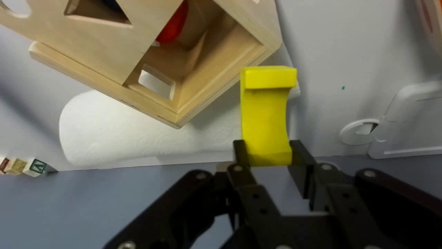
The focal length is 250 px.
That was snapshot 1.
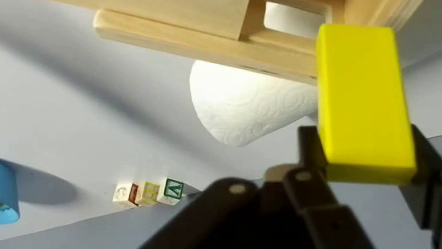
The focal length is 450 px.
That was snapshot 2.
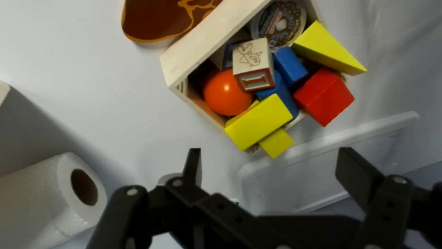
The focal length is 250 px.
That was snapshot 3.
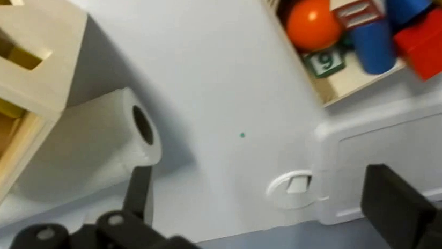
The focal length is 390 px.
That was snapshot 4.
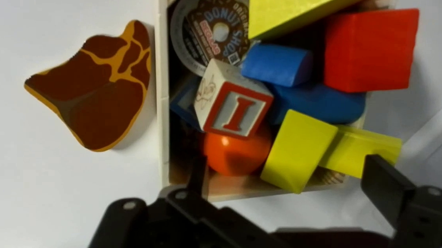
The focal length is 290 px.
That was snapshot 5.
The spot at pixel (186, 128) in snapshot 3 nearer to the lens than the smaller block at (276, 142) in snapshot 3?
no
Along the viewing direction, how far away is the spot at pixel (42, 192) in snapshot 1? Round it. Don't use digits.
sixty-one centimetres
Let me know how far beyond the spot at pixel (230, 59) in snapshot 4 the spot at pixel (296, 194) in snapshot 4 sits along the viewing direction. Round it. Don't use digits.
sixteen centimetres
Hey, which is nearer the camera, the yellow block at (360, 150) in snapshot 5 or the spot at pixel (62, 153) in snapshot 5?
the yellow block at (360, 150) in snapshot 5
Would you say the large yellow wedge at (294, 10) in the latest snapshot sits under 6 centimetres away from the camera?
no
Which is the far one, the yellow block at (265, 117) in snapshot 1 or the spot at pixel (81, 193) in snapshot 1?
the spot at pixel (81, 193) in snapshot 1
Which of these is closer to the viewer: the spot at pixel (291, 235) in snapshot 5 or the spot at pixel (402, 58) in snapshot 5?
the spot at pixel (291, 235) in snapshot 5
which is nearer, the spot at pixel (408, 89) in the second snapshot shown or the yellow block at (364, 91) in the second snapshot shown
the yellow block at (364, 91) in the second snapshot shown
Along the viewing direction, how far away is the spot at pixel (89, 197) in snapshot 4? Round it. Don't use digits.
fifty-one centimetres
